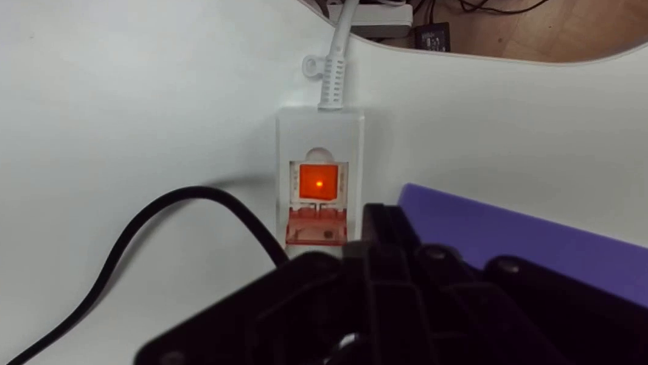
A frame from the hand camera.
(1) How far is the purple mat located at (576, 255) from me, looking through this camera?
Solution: 12.1in
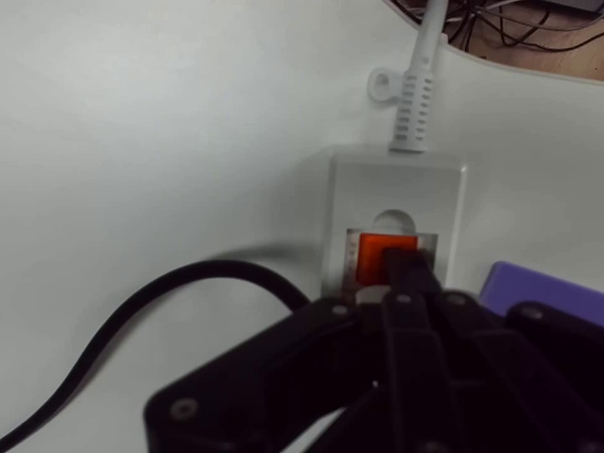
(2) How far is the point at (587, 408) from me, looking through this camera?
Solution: 3.0in
